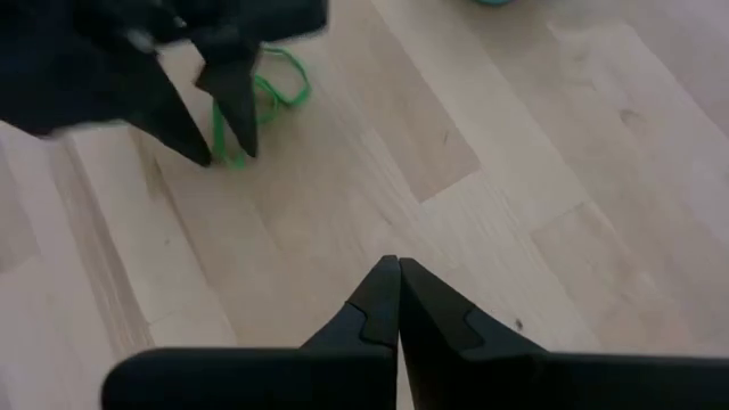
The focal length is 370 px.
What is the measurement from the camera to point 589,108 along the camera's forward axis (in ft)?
0.788

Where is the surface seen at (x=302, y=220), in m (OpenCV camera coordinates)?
(-0.040, 0.008, 0.237)

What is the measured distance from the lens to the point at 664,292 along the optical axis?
214 mm

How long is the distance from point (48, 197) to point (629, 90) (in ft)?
1.309

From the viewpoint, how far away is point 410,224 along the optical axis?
0.232 meters

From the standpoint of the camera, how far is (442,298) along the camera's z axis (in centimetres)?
7.7

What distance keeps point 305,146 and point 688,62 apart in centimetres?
26.1

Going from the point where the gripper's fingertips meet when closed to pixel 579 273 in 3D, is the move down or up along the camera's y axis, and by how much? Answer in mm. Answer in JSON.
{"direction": "down", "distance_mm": 21}

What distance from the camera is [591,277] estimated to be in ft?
0.717

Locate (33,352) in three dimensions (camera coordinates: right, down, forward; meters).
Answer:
(-0.208, 0.091, 0.230)

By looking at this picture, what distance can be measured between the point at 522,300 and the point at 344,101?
17.0cm

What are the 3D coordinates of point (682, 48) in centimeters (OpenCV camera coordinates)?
(21.3, -10.7, 24.5)

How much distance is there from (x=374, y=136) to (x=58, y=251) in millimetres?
223

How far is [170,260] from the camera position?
9.32 inches

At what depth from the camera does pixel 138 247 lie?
0.786 ft

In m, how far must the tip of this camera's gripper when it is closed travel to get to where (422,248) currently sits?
0.122

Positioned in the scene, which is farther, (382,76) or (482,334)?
(382,76)

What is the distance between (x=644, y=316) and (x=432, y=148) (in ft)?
0.521

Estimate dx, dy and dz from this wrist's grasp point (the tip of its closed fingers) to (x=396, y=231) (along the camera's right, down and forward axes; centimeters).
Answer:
(0.9, -0.3, 12.2)

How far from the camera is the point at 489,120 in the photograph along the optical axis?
243 mm

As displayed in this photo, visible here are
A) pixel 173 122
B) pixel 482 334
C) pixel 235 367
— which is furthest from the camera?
pixel 173 122

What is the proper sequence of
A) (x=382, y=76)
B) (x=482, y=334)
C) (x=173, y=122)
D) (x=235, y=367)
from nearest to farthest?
1. (x=235, y=367)
2. (x=482, y=334)
3. (x=173, y=122)
4. (x=382, y=76)

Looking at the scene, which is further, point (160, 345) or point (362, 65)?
point (362, 65)

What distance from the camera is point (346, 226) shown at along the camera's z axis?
9.22 inches

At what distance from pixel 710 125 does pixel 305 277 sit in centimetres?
27.4

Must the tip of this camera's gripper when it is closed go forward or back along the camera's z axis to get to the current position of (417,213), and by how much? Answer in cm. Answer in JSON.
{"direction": "forward", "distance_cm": 12.4}
